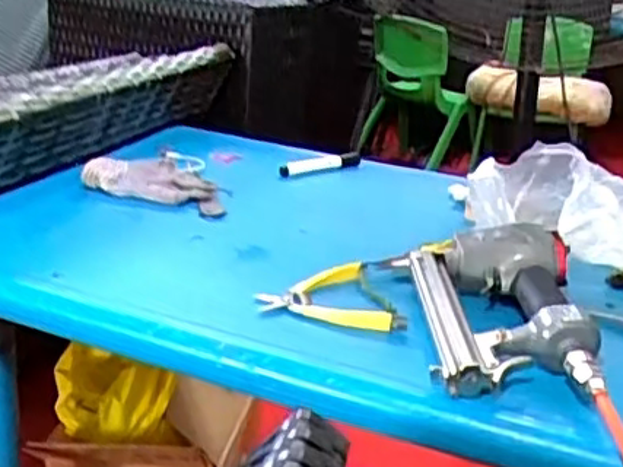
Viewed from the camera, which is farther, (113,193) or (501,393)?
(113,193)

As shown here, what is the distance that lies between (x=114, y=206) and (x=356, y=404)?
1.595ft

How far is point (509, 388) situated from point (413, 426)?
87mm

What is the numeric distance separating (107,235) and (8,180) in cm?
22.2

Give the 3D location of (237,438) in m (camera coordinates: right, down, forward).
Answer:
(-0.117, 0.322, 1.283)

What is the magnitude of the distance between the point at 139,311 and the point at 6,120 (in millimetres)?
331

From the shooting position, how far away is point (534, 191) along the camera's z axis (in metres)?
0.953

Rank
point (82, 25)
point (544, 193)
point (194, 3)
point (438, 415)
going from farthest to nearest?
point (82, 25), point (194, 3), point (544, 193), point (438, 415)

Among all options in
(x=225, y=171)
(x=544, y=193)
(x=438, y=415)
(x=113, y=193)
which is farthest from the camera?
(x=225, y=171)

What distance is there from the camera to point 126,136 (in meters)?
1.258

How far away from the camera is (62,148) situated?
1103 mm

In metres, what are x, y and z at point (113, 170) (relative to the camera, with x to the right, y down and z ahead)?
(-0.259, -0.083, 1.067)

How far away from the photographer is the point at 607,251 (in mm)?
821

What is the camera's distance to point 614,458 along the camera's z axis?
1.956 ft

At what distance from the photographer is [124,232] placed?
3.033ft

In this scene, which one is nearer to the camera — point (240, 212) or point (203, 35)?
point (240, 212)

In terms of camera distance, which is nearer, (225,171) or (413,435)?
(413,435)

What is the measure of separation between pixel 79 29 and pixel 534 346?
1350mm

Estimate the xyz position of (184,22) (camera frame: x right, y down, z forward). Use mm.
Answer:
(-238, -396, 1533)

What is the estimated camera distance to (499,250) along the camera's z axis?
0.817 metres

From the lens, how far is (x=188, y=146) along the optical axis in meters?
1.265

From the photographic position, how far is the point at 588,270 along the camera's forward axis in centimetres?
86.6

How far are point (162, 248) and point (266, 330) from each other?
195 mm
